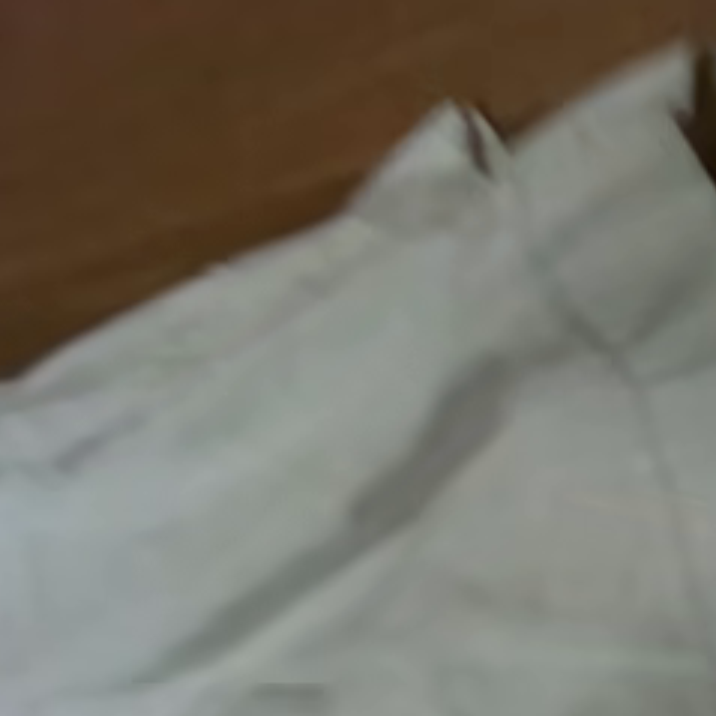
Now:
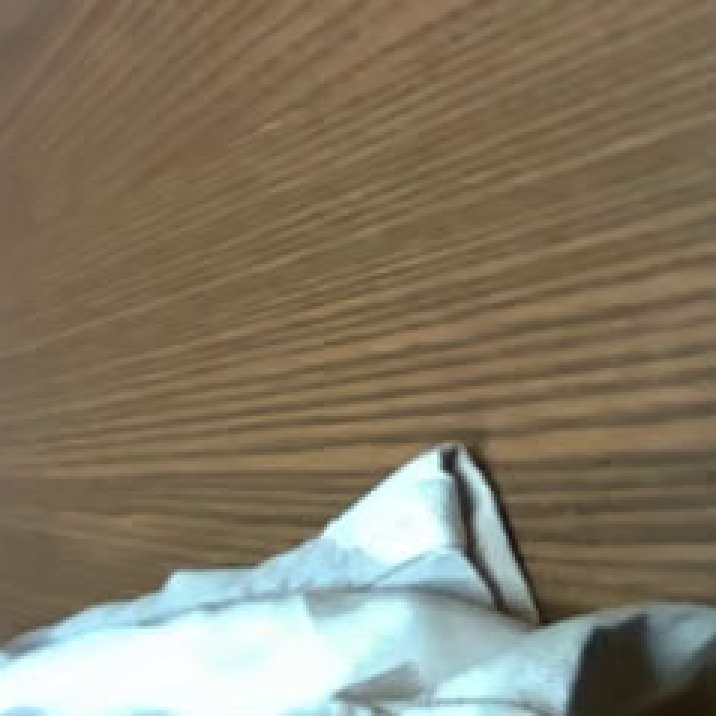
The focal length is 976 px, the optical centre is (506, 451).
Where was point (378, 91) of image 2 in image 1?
out of view
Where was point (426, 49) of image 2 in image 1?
out of view
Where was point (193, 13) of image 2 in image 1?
out of view
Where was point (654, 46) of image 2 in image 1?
out of view
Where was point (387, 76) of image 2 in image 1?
out of view
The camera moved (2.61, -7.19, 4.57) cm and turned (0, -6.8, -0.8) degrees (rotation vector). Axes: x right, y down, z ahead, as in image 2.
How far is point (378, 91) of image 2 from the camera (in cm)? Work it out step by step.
Match in image 1: out of view, so can't triangulate
Depth by eye: about 19.2 cm
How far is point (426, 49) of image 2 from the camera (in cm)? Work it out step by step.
Match in image 1: out of view, so can't triangulate
Depth by eye: about 18.3 cm
